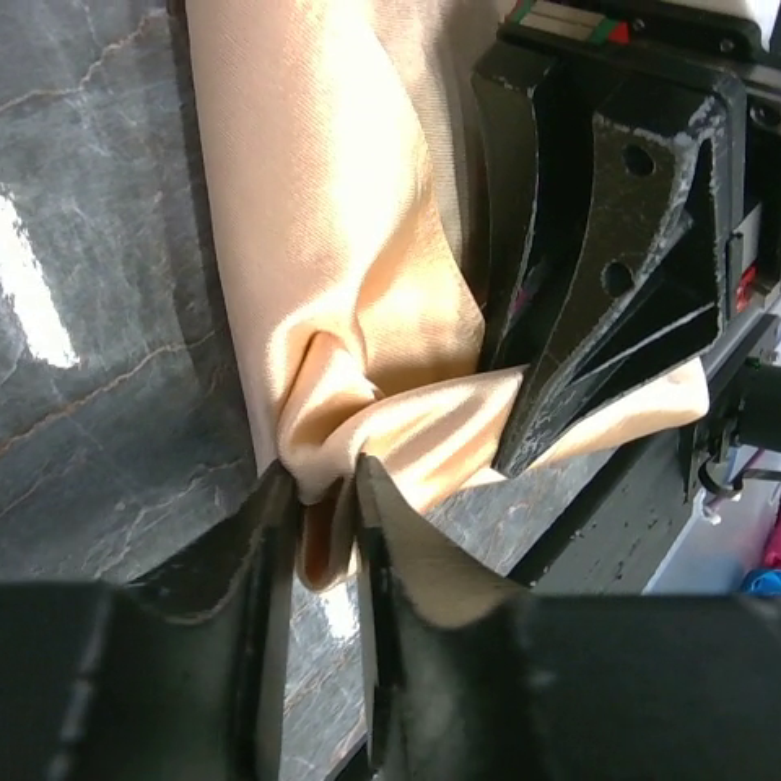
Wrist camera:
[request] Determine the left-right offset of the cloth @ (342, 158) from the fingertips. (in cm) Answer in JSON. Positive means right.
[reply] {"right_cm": 0.4}
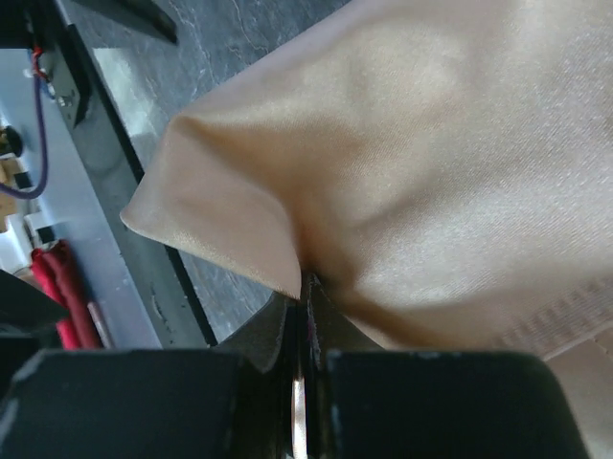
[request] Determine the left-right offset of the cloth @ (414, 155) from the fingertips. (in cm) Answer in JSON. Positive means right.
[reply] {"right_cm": 3.2}
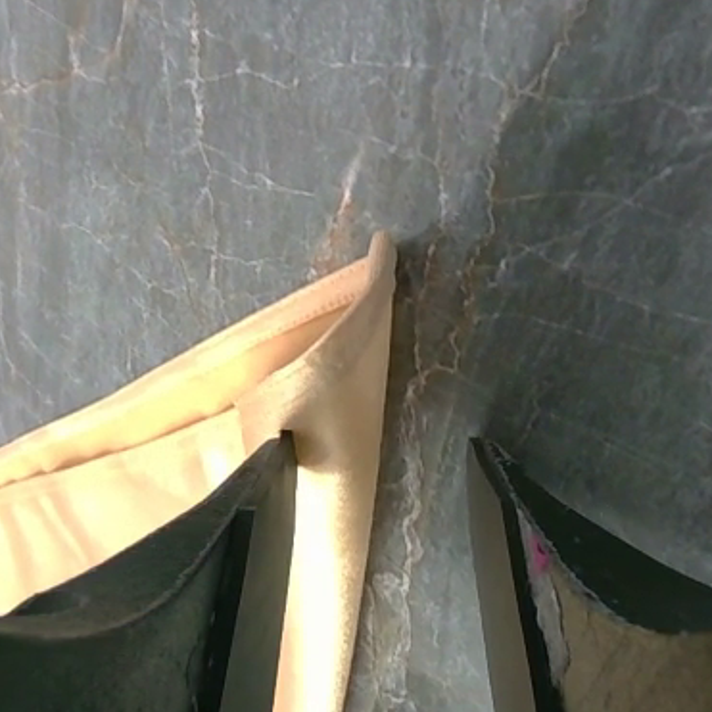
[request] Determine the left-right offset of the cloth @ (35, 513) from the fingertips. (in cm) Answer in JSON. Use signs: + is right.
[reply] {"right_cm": -15.2}
